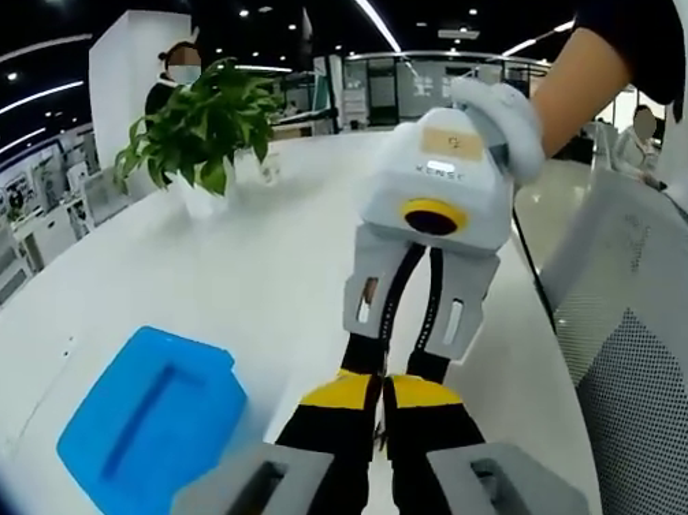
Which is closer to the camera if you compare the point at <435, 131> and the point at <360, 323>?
point at <435, 131>

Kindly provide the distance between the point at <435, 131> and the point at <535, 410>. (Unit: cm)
21.1

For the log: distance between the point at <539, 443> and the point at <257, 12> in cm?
488.5

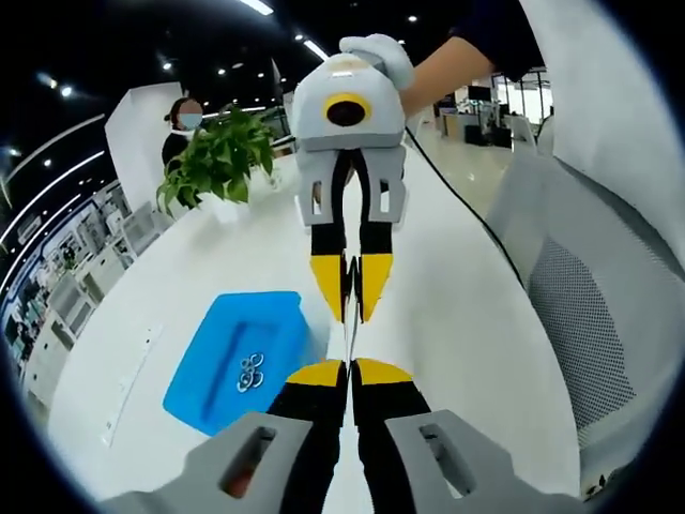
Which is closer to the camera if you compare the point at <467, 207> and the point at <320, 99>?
point at <320, 99>

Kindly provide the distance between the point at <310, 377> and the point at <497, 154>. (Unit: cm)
534.3

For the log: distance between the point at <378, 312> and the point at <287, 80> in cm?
541.9

